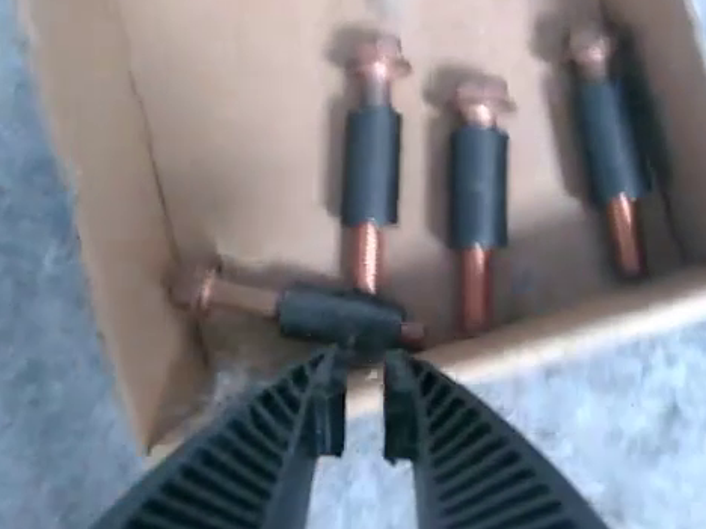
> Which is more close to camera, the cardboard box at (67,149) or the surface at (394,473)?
cardboard box at (67,149)
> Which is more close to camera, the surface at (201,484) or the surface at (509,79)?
surface at (201,484)
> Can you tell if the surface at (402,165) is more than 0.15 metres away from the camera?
yes
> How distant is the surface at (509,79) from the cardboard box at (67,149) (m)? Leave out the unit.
0.129
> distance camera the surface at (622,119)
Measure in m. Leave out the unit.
0.190
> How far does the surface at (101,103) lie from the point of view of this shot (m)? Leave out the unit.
0.204
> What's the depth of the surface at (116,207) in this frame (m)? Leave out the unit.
0.196
